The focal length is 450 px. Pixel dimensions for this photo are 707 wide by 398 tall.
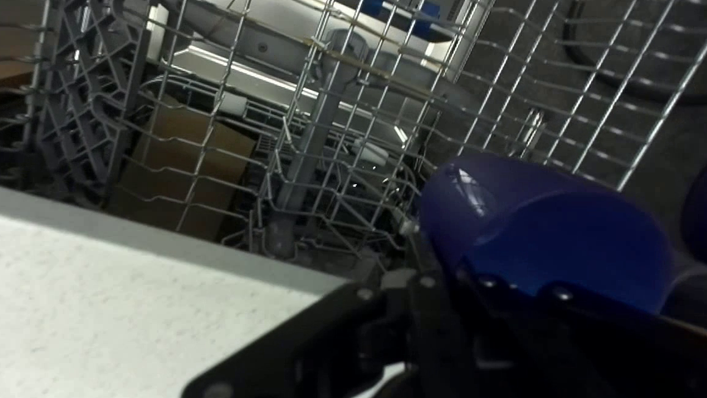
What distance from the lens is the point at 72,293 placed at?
234mm

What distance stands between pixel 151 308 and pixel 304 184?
0.288 meters

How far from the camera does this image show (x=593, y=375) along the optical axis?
0.276 ft

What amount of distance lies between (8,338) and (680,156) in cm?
160.2

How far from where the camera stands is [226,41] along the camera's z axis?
1.613 ft

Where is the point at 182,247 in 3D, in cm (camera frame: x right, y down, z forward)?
(-9.5, 2.7, 24.7)

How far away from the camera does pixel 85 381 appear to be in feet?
0.840

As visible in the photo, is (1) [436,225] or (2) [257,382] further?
(1) [436,225]

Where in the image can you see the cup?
[550,231]

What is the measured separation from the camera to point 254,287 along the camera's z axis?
251mm

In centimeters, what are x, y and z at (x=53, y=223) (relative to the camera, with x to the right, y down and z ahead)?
(-15.3, 1.2, 22.5)

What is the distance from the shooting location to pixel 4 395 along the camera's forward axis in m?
0.251

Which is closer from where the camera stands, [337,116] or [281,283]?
[281,283]

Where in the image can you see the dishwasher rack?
(214, 146)

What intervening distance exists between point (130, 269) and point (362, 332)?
0.169m

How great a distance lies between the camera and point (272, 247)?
50.5 cm

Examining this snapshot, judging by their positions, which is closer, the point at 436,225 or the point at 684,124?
the point at 436,225

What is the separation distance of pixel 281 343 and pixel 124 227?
18.1cm

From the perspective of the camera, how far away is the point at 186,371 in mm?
265
